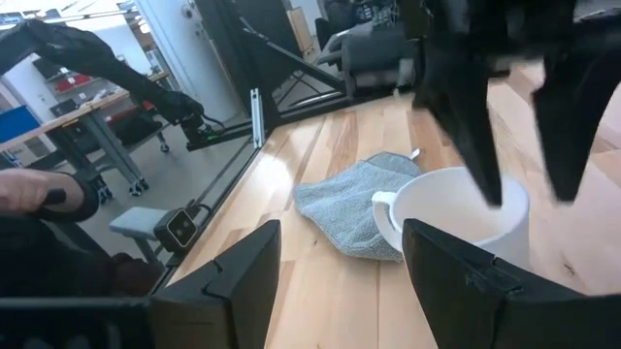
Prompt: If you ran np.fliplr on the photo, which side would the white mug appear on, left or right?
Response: Left.

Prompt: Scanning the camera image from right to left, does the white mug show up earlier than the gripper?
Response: Yes.

